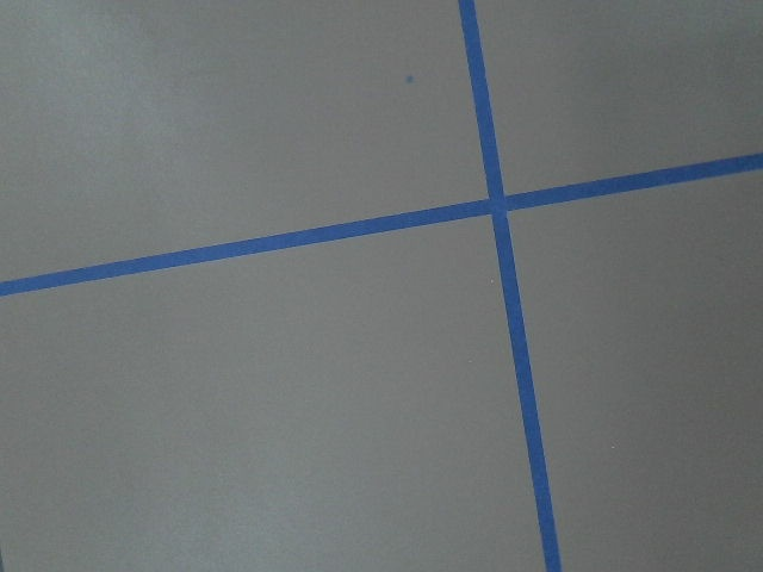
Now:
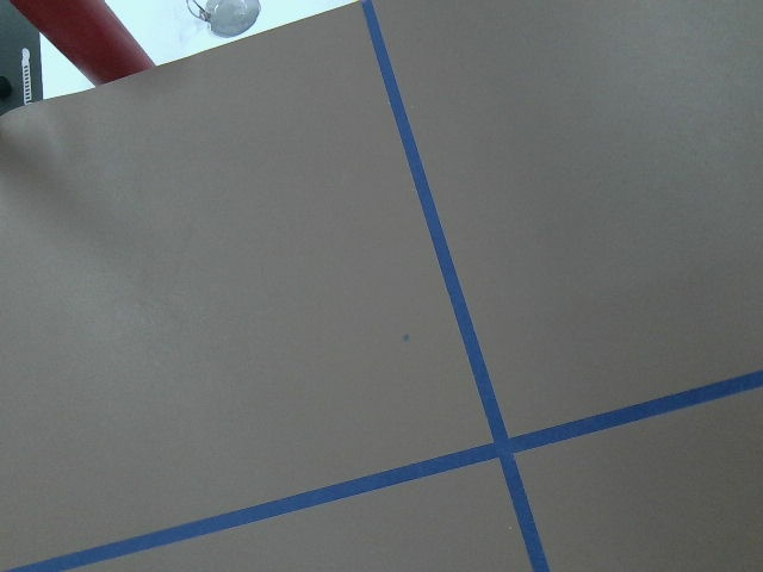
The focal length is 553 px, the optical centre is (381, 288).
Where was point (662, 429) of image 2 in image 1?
[665, 200]
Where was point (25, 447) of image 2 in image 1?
out of view
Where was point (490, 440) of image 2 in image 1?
[485, 196]
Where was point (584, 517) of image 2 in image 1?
[567, 278]
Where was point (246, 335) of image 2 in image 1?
[231, 61]
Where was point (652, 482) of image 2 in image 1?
[642, 250]
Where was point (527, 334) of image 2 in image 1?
[544, 86]
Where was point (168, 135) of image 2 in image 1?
out of view
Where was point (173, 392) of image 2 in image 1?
[151, 119]
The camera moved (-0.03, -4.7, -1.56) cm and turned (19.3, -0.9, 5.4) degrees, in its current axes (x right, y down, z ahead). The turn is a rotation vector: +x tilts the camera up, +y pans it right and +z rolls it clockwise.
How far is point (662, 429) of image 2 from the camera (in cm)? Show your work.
In image 1: (665, 200)
Lens distortion: small
Without the rotation = (665, 200) rotated by (-19.3, 0.9, -5.4) degrees = (674, 361)
Shift in y = 361 − 429 = -68 px
Pixels from centre = 361 − 288 = 73 px
Depth = (focal length × move down − pixels from centre × move ahead) ÷ shift = (553 × (-4.7) − 73 × (-1.56)) ÷ (-68) = (-2599.1 − (-113.88)) ÷ (-68) = -2485.22 ÷ (-68) = 36.5 cm
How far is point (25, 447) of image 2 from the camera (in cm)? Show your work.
In image 1: out of view, so can't triangulate
Depth by eye ≈ 42.0 cm
